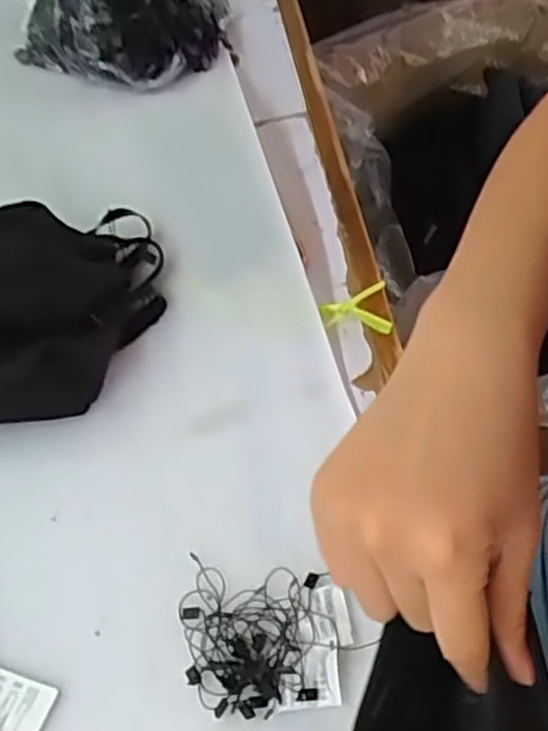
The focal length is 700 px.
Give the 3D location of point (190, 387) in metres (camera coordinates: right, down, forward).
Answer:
(-0.053, 0.021, 0.512)

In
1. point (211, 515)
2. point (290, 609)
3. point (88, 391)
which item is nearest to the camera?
point (290, 609)

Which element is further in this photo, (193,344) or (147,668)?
(193,344)

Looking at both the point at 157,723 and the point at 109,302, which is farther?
the point at 109,302

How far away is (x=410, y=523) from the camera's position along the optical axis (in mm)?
208

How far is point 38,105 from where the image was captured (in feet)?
2.275

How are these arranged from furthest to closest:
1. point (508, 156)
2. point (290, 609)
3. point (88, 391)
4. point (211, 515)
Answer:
point (88, 391) > point (211, 515) > point (290, 609) > point (508, 156)

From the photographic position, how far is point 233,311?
21.07 inches

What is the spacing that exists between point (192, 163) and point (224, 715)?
399mm

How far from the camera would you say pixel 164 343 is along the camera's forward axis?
1.752 feet

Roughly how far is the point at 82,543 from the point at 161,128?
32.6cm

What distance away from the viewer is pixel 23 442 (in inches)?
20.32

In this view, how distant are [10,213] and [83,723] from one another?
32.1 cm

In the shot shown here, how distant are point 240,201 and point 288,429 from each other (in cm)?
18.5

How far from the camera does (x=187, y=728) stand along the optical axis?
381 mm

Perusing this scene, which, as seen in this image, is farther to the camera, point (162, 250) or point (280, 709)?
point (162, 250)

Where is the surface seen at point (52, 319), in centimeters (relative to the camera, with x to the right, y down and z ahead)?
(-14.0, -2.1, 52.3)

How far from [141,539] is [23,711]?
121 millimetres

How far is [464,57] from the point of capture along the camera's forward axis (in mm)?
983

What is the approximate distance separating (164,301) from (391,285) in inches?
19.80

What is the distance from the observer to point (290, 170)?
60.3 cm

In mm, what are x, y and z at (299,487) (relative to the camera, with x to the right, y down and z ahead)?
(17, 82, 455)

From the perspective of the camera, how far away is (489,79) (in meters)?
1.029
